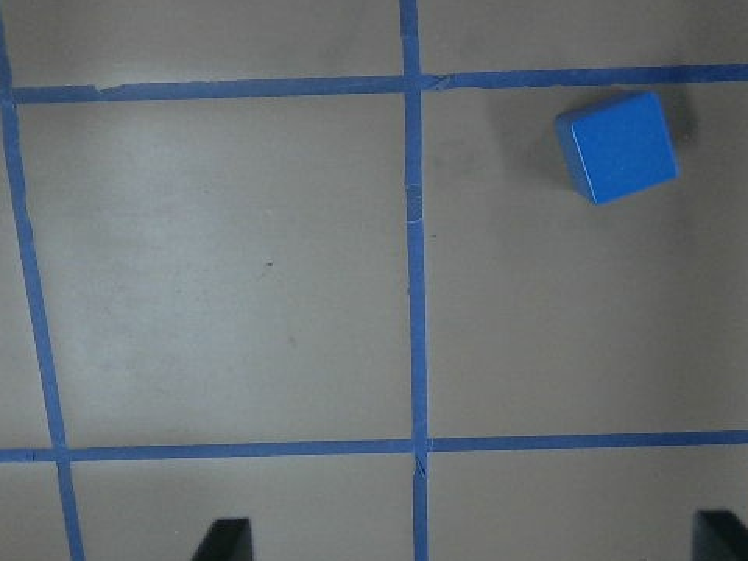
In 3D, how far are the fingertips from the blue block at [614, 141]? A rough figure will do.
Around 28 cm to the blue block at [614, 141].
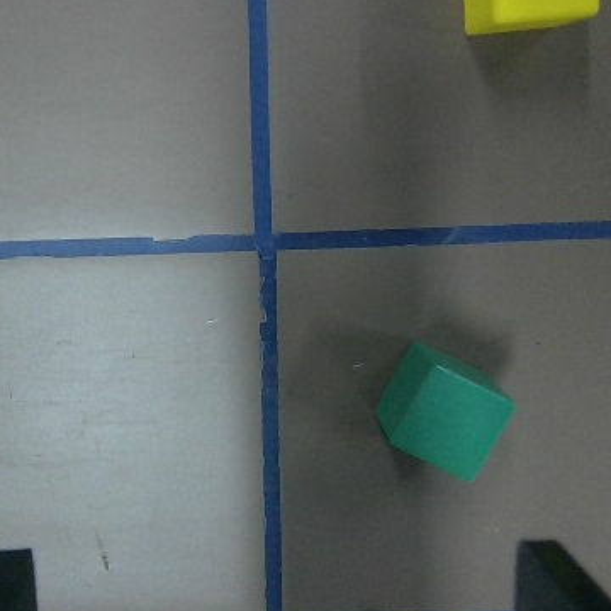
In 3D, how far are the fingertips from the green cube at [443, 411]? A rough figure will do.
Around 27 cm to the green cube at [443, 411].
